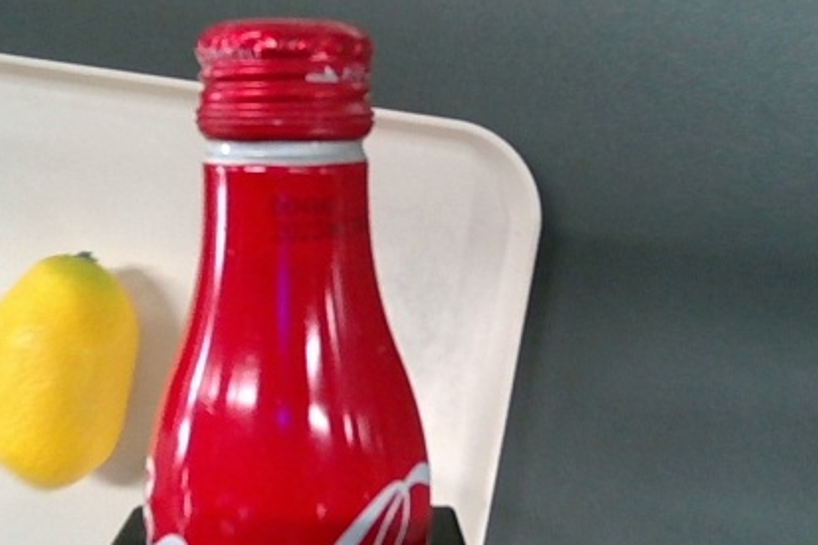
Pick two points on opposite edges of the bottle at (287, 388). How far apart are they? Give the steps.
Real span ≈ 3.9 cm
Endpoints: (167, 388), (410, 388)
Span in the image = 410 - 167 = 243 px
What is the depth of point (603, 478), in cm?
27.9
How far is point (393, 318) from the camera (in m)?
0.286
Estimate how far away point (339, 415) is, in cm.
11.3
